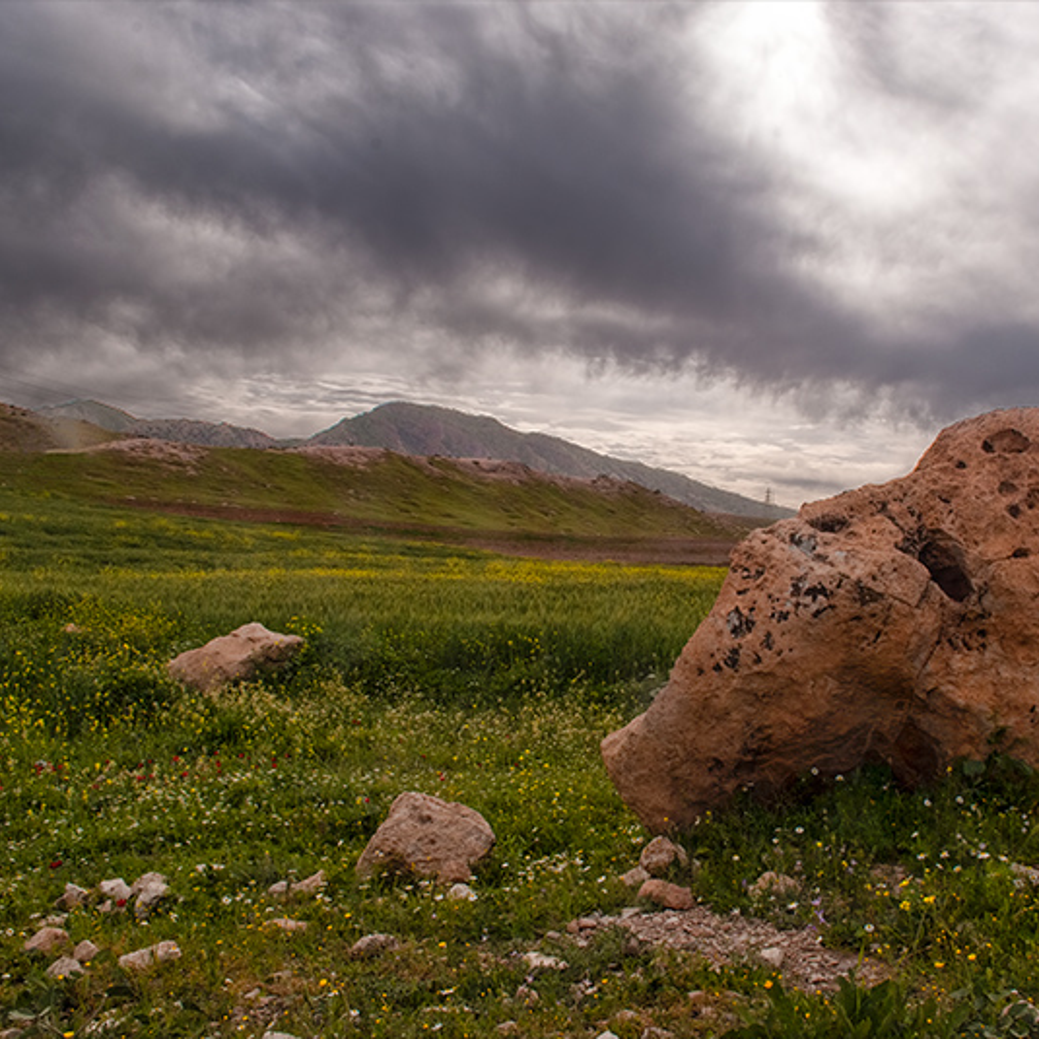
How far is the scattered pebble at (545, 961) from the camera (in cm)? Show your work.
Opposite edges: (522, 960), (566, 961)
Real size ~ 29.3 cm
Size in the image = sqrt((566 - 522)**2 + (961 - 960)**2) = 44 px
Focal length ~ 890 px
Distance from the camera = focal length * real size / size in the image = 890 * 29.3 / 44 = 592.7 cm
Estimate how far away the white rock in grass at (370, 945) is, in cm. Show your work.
Opposite edges: (348, 952), (396, 937)
Real size ~ 36.0 cm
Size in the image = sqrt((396 - 348)**2 + (952 - 937)**2) = 50 px
Distance from the camera = focal length * real size / size in the image = 890 * 36.0 / 50 = 640.8 cm
